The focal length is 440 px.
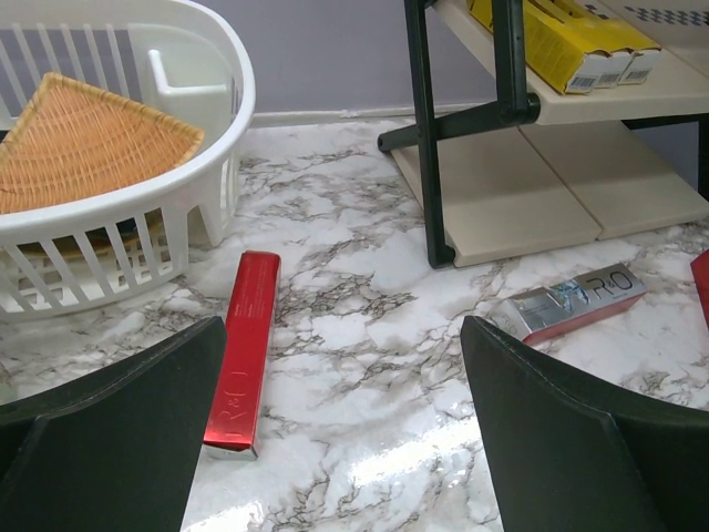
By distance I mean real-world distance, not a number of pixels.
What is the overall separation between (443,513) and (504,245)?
31.3cm

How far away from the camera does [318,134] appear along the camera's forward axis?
0.647 metres

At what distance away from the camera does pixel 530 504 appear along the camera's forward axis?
92mm

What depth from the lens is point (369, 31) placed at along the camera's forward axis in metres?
0.612

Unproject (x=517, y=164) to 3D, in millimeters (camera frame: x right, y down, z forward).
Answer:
(240, -159, 645)

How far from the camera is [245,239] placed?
0.507 meters

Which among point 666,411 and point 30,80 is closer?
point 666,411

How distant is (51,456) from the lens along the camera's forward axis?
6.7 cm

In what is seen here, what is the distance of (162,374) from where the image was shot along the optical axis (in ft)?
0.338

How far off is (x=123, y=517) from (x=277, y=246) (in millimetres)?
433

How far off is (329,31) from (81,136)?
1.132 feet

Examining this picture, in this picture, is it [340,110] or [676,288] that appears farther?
[340,110]

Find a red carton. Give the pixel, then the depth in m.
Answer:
(245, 349), 0.377 m

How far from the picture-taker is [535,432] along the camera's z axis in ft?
0.290

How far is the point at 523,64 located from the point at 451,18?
0.152m

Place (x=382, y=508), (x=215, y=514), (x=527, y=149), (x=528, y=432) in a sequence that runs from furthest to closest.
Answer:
1. (x=527, y=149)
2. (x=382, y=508)
3. (x=215, y=514)
4. (x=528, y=432)

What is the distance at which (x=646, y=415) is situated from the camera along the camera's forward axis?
0.065 meters

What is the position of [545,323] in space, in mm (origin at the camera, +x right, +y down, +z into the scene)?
(200, 55, 459)
